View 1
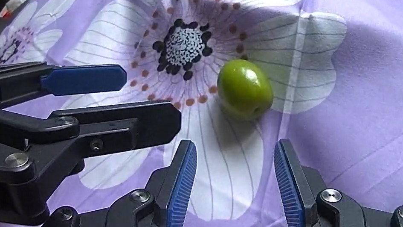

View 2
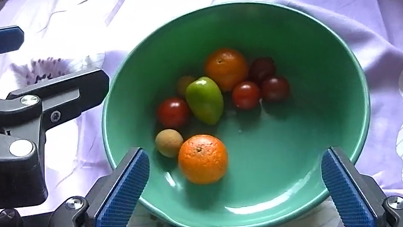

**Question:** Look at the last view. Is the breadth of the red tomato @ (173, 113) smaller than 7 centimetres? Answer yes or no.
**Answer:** yes

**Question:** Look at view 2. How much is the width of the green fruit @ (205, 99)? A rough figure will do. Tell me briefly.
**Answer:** Roughly 3 centimetres.

